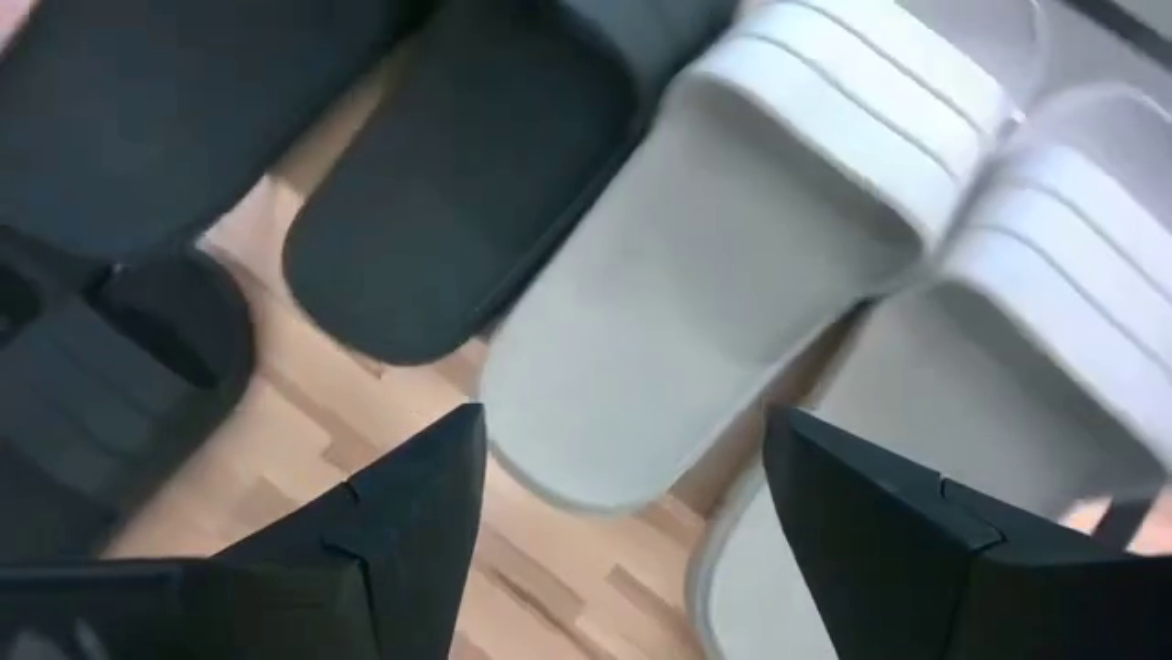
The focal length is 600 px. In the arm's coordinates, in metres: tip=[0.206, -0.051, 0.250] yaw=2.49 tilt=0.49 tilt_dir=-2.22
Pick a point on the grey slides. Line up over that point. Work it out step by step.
Grey slides: at (735, 275)
Spot straight below the gripper: (610, 424)
Error right in the picture ≈ 0.045 m
Error up in the picture ≈ 0.052 m
Picture right, in the arm's axes = (cos(yaw), sin(yaw)) = (cos(2.49), sin(2.49)) = (-0.795, 0.606)
Picture up, in the arm's axes = (-sin(yaw), cos(yaw)) = (-0.606, -0.795)
Move = error right × picture right + error up × picture up = 0.045 × (-0.795, 0.606) + 0.052 × (-0.606, -0.795) = (-0.067, -0.014) m
Target = tip + move = (0.206, -0.051) + (-0.067, -0.014) = (0.139, -0.065) m
Distance to move = √((-0.067)² + (-0.014)²) = 0.068 m
Lined up already (within 0.02 m)? 0.068 ≥ 0.02, so no
